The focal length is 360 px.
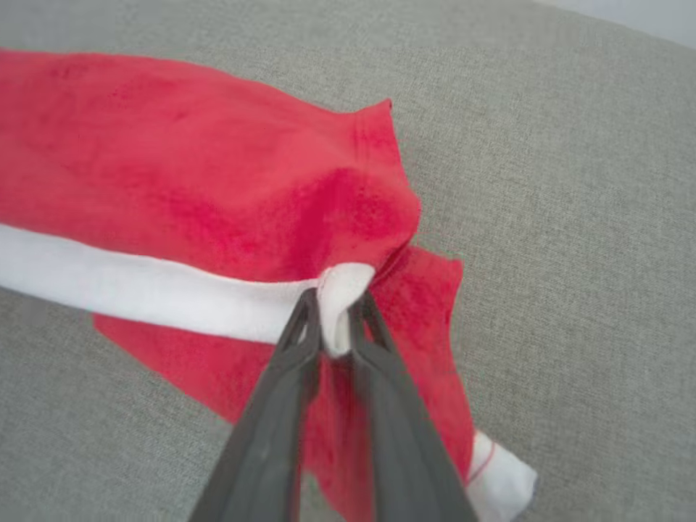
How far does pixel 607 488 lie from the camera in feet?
0.413

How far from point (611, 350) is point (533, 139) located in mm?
108

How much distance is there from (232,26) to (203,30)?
0.058 feet

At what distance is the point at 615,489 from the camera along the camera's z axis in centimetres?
12.6

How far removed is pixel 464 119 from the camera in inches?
7.32

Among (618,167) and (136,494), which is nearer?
(136,494)

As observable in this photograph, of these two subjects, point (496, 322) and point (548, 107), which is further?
point (548, 107)

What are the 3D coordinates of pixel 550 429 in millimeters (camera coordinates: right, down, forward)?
(76, 63, 132)

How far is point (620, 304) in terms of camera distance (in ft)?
0.488

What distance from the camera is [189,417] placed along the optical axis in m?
0.135

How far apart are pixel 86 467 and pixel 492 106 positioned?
249 millimetres

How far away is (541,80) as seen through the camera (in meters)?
0.203

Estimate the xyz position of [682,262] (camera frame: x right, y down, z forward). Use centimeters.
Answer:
(15.3, 0.1, 15.8)

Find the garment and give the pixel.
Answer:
(137,174)

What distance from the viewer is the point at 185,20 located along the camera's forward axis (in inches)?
8.56

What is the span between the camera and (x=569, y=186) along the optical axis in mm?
171

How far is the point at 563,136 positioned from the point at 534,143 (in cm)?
1.8

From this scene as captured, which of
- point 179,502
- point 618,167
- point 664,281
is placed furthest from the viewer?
point 618,167
